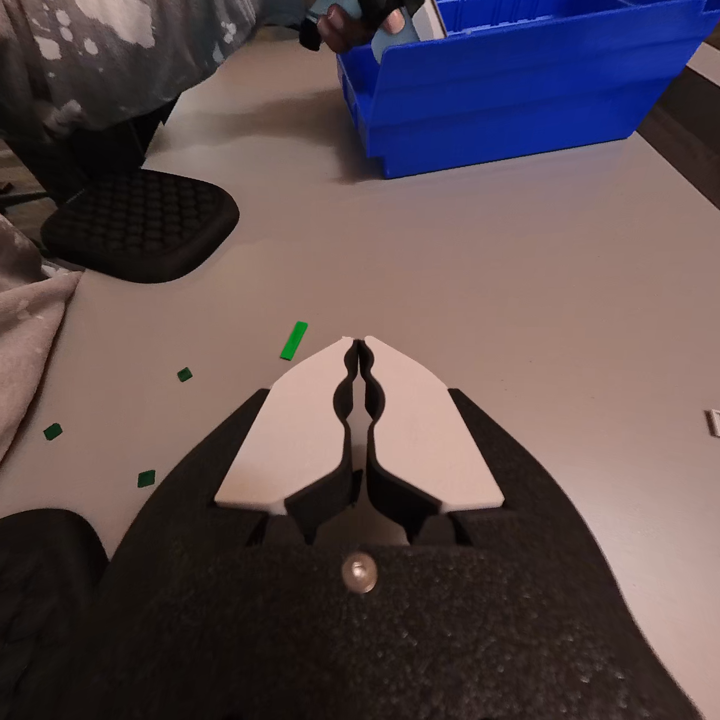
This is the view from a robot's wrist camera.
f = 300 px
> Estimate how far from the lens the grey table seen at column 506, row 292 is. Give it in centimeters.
Its depth is about 22.9 centimeters.
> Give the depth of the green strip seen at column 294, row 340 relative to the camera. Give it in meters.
Its depth is about 0.219 meters.
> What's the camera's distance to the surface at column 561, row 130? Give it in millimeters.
298 millimeters or so.
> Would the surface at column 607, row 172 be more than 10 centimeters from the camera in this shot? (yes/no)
Yes.
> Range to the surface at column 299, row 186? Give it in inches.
12.5 inches or so.
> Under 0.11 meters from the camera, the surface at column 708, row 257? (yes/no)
No.
